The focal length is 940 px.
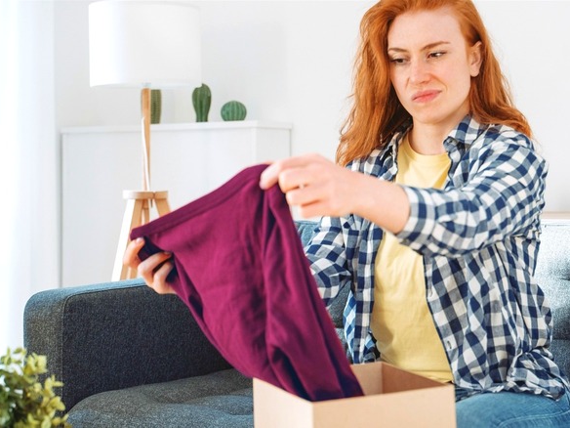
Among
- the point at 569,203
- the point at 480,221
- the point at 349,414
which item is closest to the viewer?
the point at 349,414

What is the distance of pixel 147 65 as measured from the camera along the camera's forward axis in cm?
346

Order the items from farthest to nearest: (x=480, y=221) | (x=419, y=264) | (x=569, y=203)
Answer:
(x=569, y=203) → (x=419, y=264) → (x=480, y=221)

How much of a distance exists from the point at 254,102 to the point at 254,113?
1.9 inches

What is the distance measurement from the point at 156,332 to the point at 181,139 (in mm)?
1767

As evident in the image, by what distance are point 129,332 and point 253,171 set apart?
122cm

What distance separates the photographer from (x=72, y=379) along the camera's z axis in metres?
2.11

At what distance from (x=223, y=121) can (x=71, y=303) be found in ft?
6.01

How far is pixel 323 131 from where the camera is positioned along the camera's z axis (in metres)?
3.70

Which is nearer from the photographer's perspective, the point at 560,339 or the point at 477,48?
the point at 477,48

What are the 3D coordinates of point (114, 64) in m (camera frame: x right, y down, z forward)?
(-0.63, -0.56, 3.50)

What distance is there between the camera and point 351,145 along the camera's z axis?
5.89ft

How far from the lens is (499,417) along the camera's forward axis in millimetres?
1356

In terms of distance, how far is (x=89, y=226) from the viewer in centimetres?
422

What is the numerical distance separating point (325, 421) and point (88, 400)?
1.20 metres

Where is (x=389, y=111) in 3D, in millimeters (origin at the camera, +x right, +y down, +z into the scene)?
(199, -194, 1776)

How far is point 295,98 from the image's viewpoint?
3.80 m

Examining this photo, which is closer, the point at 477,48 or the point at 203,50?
the point at 477,48

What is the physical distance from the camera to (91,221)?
13.8 ft

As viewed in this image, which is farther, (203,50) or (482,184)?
(203,50)

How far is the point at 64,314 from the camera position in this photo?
6.93 ft

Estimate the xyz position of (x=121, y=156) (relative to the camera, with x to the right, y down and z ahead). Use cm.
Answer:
(-72, -25, 414)

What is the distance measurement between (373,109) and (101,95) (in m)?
2.87
